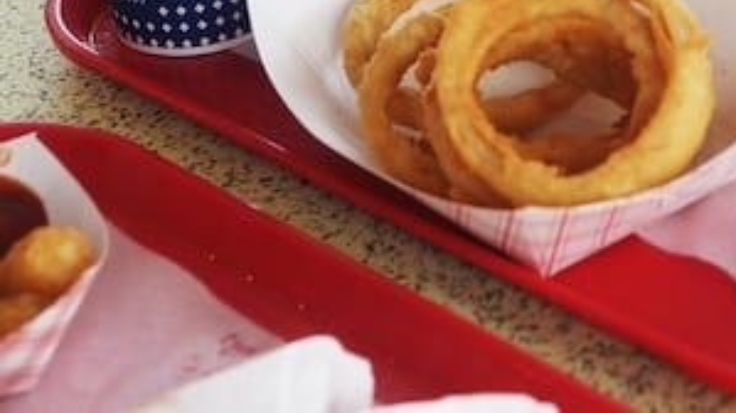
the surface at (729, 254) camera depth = 95.1 centimeters.
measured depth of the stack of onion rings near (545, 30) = 99.4 centimeters.
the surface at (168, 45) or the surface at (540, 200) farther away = The surface at (168, 45).
